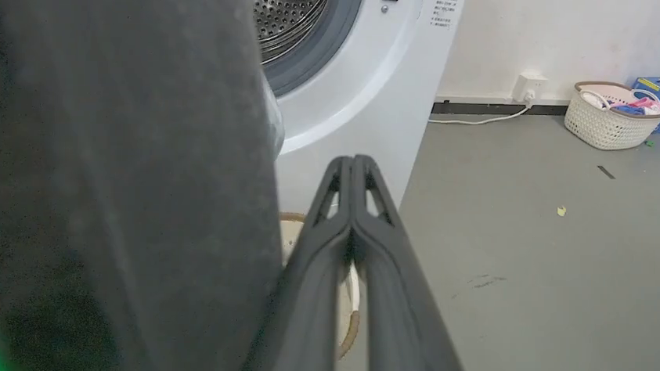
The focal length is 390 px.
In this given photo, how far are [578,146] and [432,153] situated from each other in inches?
21.39

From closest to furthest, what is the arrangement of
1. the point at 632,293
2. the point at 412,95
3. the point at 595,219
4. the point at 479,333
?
the point at 412,95, the point at 479,333, the point at 632,293, the point at 595,219

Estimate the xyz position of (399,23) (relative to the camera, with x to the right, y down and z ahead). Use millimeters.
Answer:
(86, -205, 457)

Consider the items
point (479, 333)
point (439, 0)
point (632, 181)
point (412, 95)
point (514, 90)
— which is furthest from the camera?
point (514, 90)

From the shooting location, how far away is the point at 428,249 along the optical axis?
779mm

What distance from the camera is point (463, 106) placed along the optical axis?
1.207 meters

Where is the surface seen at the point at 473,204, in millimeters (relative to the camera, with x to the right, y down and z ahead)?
(341, 47, 898)

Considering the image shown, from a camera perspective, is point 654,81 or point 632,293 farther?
point 654,81

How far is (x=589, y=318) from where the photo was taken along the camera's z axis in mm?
690

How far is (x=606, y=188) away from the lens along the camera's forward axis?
1013mm

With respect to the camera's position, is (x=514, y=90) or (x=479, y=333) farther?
(x=514, y=90)

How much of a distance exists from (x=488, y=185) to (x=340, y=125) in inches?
23.55

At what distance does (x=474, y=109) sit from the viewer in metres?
1.224

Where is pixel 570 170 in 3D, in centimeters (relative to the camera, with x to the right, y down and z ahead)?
(70.2, -4.1, 106.0)

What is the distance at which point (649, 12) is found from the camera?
108.1 cm

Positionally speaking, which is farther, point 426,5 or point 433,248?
point 433,248

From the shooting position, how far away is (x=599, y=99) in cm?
114.0

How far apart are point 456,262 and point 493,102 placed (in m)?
0.696

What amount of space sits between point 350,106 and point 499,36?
2.656 ft

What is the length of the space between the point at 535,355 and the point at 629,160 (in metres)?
0.894

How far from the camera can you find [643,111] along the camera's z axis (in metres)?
1.092

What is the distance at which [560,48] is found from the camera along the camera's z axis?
44.77 inches

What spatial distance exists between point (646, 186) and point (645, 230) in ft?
0.765
